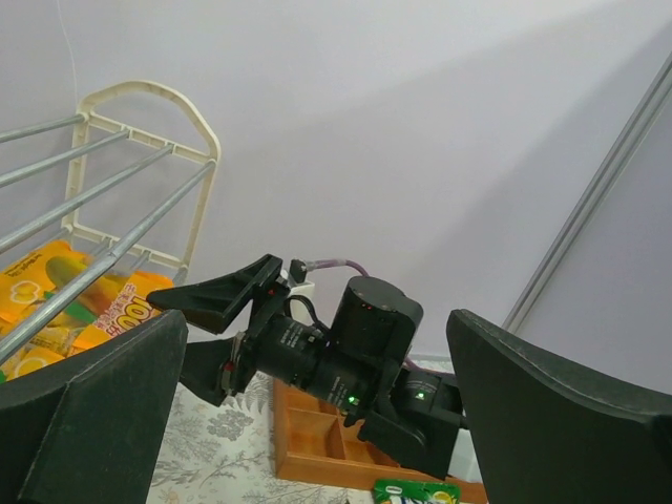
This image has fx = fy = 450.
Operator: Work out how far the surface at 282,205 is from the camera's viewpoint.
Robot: Around 30.2 inches.
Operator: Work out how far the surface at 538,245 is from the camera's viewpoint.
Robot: Around 40.1 inches.
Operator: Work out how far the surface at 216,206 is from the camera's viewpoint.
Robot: Around 28.7 inches.
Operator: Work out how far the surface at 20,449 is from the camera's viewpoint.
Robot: Around 2.6 inches.
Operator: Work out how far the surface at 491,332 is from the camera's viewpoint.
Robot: Around 4.6 inches.
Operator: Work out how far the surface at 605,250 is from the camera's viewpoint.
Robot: Around 37.3 inches.
